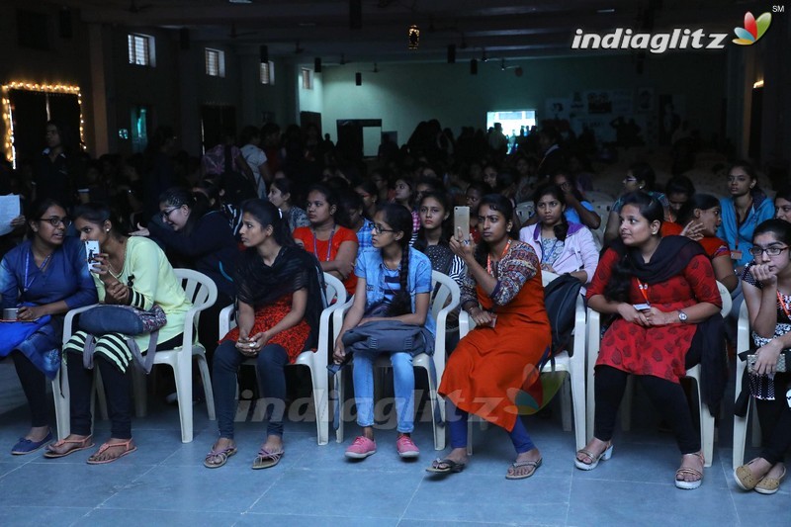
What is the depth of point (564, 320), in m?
3.77
